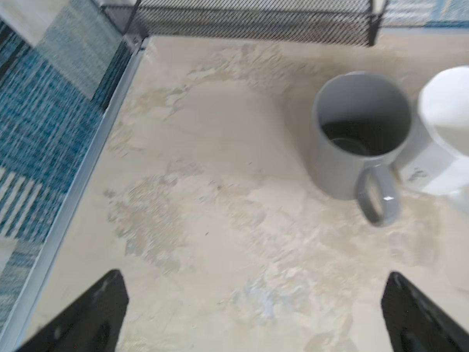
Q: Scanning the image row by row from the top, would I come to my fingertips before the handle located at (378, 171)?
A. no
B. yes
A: A
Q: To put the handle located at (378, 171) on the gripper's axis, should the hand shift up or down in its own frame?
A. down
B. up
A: A
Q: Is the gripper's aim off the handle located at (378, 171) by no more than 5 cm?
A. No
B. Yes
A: A
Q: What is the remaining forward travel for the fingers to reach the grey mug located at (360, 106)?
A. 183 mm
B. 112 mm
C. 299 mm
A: A
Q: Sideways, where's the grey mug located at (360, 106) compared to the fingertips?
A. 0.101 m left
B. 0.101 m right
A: B
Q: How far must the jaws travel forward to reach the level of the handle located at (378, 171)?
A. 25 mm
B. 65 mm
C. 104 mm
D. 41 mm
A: C
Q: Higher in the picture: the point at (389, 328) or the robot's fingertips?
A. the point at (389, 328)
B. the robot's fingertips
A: B
